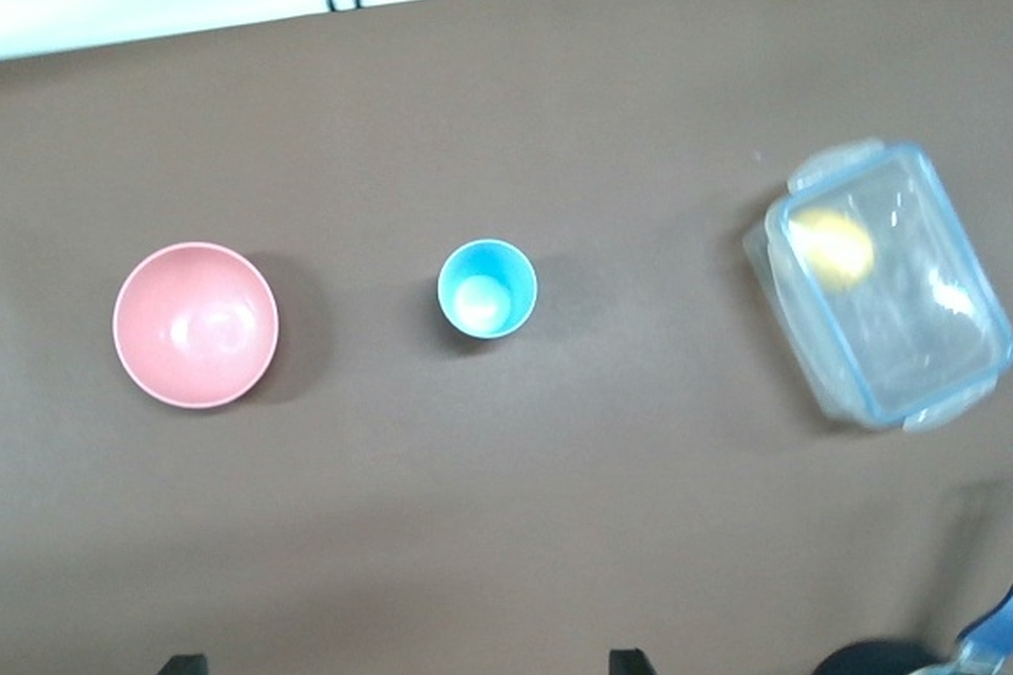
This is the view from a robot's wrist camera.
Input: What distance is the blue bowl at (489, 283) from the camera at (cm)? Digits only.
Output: 59.2
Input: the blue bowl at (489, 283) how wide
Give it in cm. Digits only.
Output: 8.1
